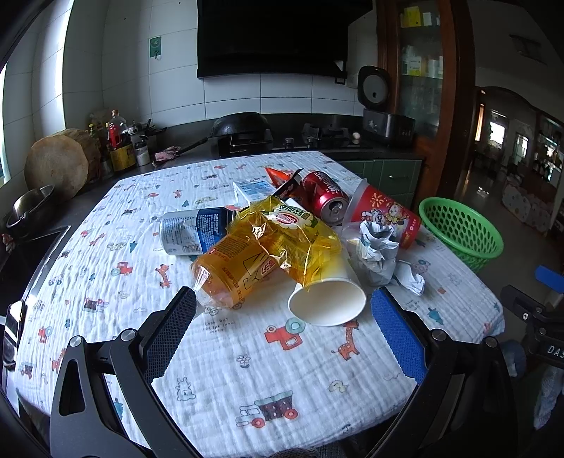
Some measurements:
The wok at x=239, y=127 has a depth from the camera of 91.4 cm.
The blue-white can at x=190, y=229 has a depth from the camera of 27.7 cm.
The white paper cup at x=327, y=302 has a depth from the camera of 20.9 cm.
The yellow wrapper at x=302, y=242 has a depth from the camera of 18.6 cm.
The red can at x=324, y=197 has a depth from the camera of 34.5 cm.
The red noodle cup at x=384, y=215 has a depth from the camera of 29.9 cm.
